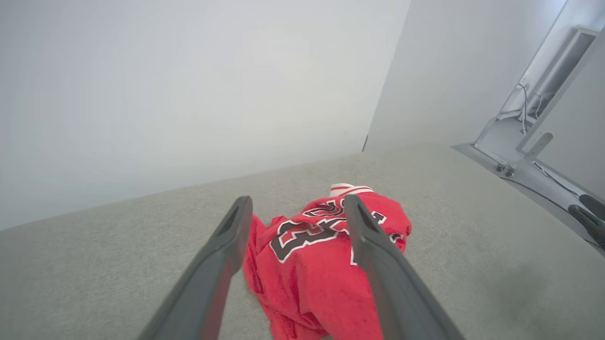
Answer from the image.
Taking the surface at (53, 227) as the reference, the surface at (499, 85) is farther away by 58.3 centimeters.
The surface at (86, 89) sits 38.4 centimeters from the camera.
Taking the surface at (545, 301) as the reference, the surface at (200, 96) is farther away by 16.0 centimeters.
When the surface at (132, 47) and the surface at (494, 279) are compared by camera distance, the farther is the surface at (132, 47).
